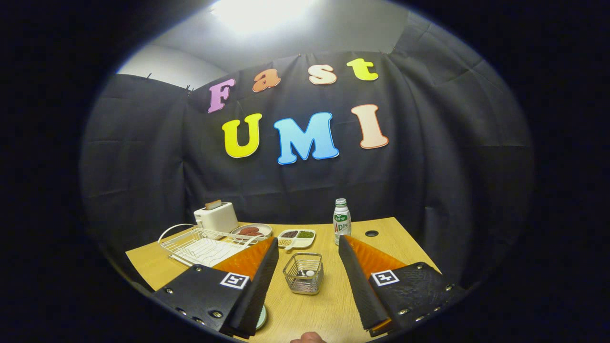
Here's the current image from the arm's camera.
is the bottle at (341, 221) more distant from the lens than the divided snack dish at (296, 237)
no

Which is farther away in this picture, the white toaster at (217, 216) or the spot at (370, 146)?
spot at (370, 146)

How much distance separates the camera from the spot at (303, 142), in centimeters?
84.1

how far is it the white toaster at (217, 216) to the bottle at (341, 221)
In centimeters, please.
55.1

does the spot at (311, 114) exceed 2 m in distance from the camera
no

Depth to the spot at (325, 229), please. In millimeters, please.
677

